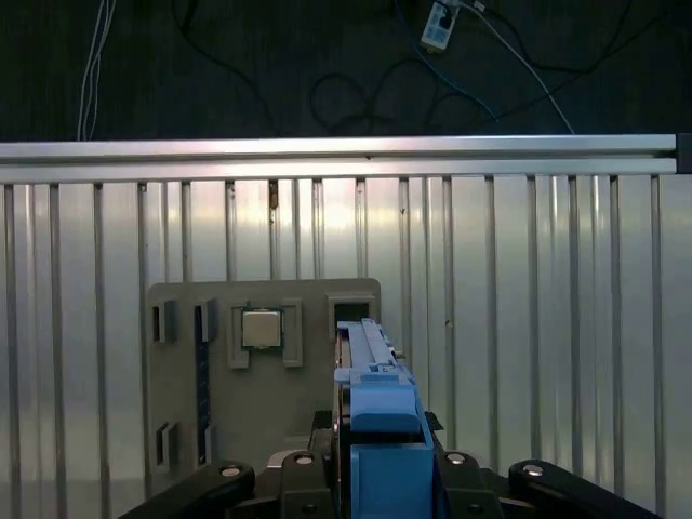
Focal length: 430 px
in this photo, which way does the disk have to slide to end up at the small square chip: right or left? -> left
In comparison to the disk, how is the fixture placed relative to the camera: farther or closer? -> farther
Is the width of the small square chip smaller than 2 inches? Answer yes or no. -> yes
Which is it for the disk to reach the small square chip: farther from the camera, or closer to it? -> farther
